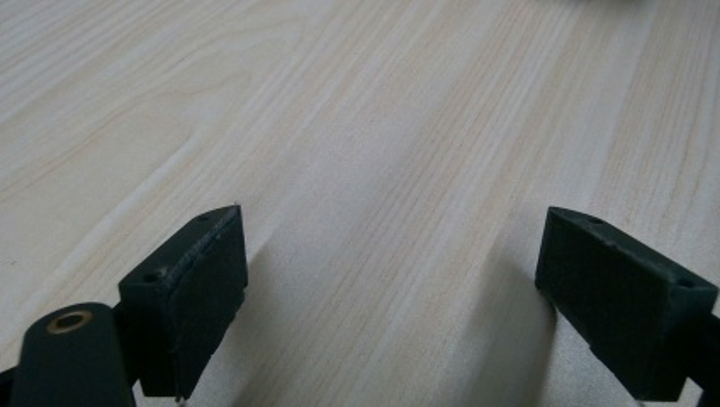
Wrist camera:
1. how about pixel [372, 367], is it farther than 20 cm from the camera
No.
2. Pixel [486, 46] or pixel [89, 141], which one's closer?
Pixel [89, 141].
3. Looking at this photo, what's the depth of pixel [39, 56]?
14.3 cm.
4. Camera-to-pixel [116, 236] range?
10.8 cm.
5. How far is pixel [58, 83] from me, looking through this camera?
13.7 cm.
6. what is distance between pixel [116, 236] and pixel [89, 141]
4.0 cm.
